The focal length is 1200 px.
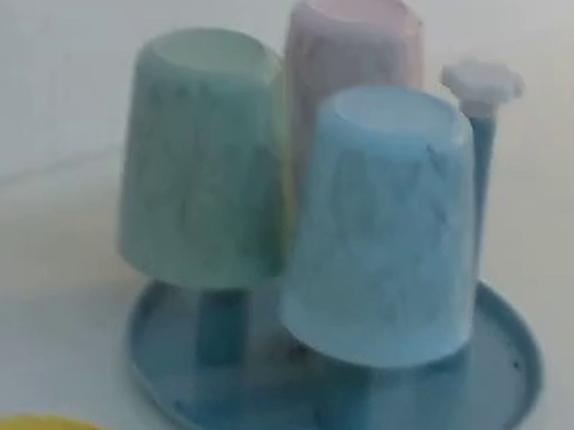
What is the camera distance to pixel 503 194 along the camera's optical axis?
2.269ft

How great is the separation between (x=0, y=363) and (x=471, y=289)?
0.205 m

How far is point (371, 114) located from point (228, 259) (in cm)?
9.0

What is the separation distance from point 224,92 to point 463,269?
0.370 feet

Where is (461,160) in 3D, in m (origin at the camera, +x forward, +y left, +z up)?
(0.435, -0.062, 0.020)

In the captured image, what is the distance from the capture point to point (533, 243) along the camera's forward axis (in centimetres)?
64.6

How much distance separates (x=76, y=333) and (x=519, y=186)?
0.288m

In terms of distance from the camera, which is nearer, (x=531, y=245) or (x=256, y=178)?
(x=256, y=178)

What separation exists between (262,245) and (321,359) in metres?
0.056

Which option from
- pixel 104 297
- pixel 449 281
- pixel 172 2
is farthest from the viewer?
pixel 172 2

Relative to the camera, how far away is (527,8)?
3.058 feet

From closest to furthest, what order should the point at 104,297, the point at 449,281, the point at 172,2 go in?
the point at 449,281, the point at 104,297, the point at 172,2

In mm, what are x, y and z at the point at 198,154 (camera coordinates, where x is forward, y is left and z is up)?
(470, 35, 24)

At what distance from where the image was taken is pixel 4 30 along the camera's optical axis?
64.1cm

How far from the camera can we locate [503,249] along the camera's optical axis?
0.638 meters

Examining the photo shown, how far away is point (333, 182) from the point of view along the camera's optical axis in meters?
0.434

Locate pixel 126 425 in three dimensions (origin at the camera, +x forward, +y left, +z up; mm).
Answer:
(488, 66, -86)

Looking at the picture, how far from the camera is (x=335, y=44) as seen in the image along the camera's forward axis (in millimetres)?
518

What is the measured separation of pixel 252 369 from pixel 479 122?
0.145 m

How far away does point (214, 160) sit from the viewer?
47.0 centimetres

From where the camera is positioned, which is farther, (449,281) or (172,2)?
(172,2)

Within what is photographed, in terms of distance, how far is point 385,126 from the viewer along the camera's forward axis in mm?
429
